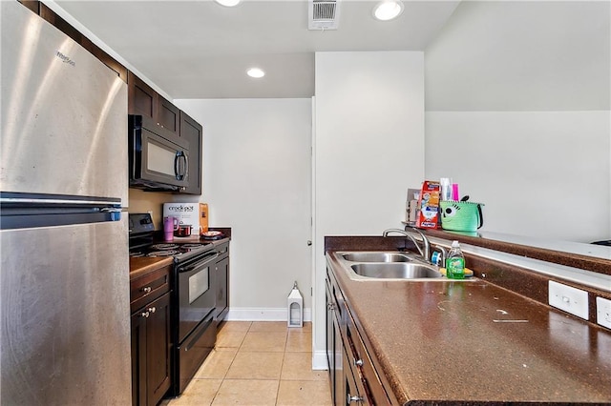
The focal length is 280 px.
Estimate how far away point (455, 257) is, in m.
1.300
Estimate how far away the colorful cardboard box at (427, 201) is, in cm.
191.1
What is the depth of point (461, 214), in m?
1.763
